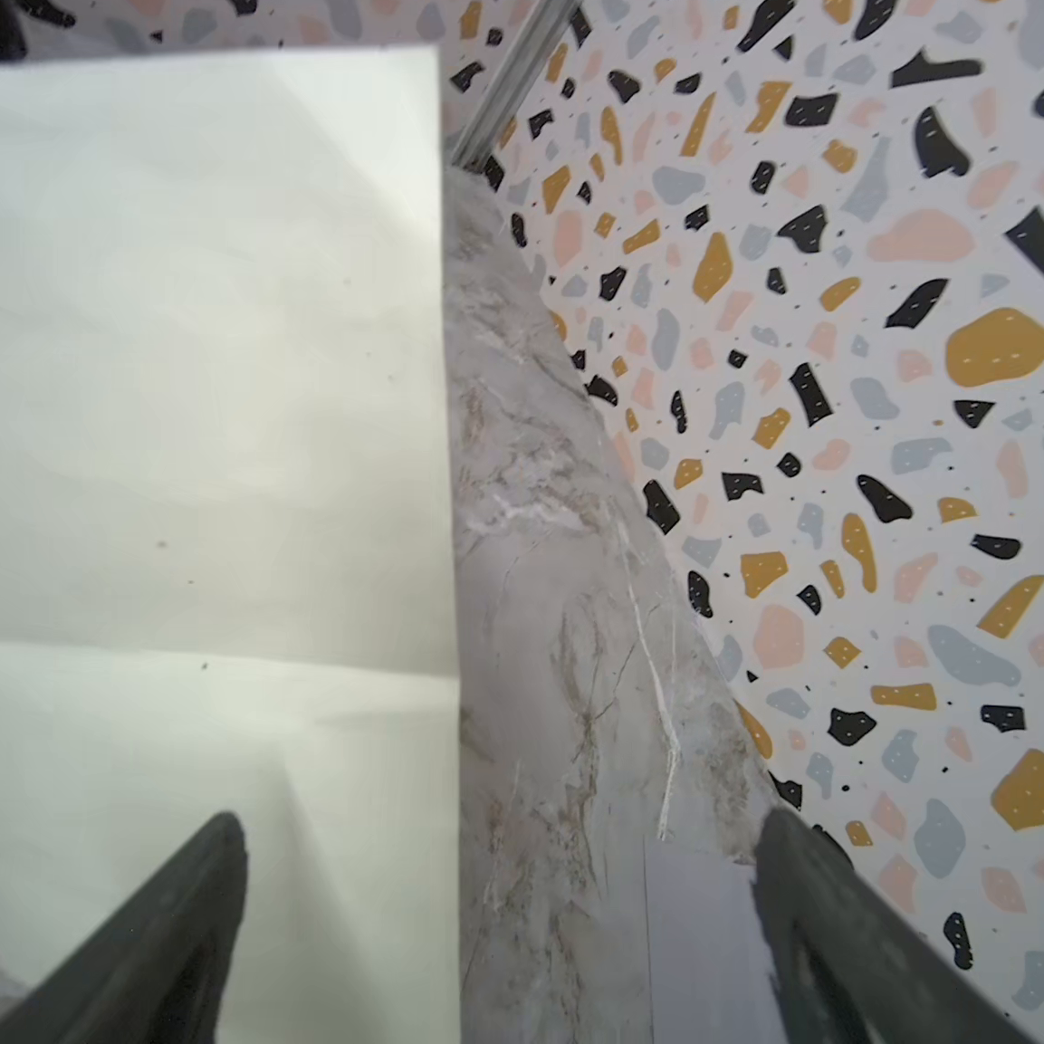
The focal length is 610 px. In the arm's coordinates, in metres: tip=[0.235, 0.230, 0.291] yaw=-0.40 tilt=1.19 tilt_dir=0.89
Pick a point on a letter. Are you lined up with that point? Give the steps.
Letter: pixel (100, 380)
Going straight down, the gripper lands at: (151, 937)
Gap right in the image ~ -0.073 m
Gap up in the image ~ 0.056 m
Image right, in the arm's axes = (cos(yaw), sin(yaw)) = (cos(-0.40), sin(-0.40)) = (0.921, -0.389)
Image up, in the arm's axes = (-sin(yaw), cos(yaw)) = (0.389, 0.921)
Move = gap right * image right + gap up * image up = -0.073 * (0.921, -0.389) + 0.056 * (0.389, 0.921) = (-0.045, 0.080) m
Goal = tip + move = (0.235, 0.230) + (-0.045, 0.080) = (0.190, 0.310) m
Distance to move = sqrt((-0.045)**2 + 0.080**2) = 0.092 m
Lined up (within 0.02 m)? 0.092 >= 0.02, so no
